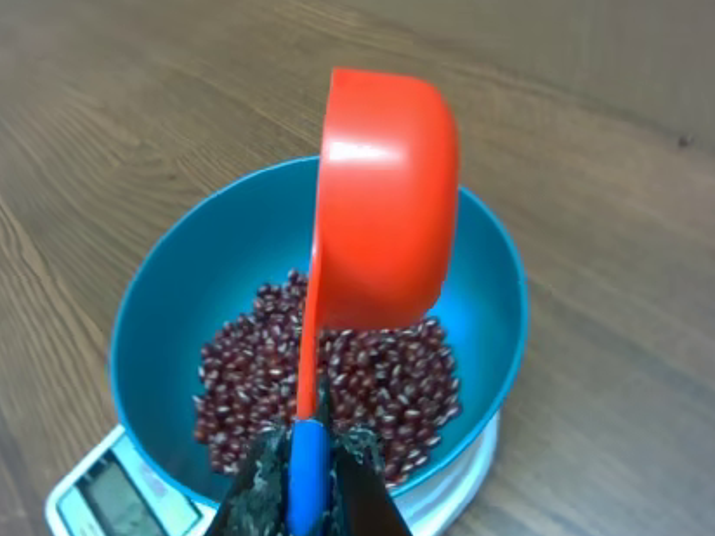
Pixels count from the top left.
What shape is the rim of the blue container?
The rim of the blue container is round.

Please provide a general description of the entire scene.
A red scoop with a blue handle is held above a blue bowl containing dark red beans. The bowl rests on a light-colored scale with a display, which is placed on a brown wood-grain surface.

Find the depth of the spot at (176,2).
66.9cm.

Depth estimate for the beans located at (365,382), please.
25.5cm.

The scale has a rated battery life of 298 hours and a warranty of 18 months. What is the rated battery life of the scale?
298 hours.

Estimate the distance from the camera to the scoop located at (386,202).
10.8cm.

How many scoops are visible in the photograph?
One scoop.

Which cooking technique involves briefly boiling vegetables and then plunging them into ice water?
Blanching.

